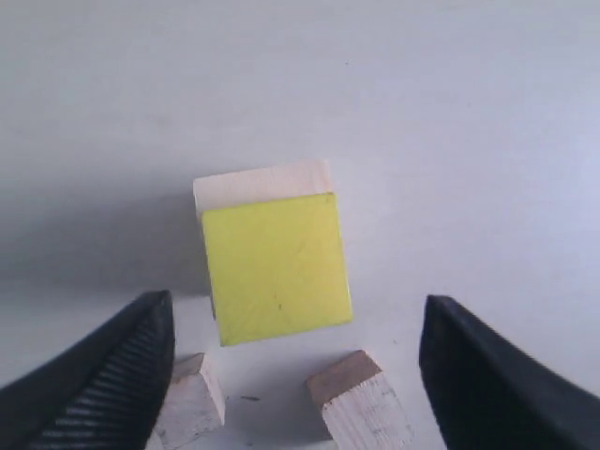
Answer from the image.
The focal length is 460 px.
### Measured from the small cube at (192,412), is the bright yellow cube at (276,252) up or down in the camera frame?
Up

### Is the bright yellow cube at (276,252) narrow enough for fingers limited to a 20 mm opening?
No

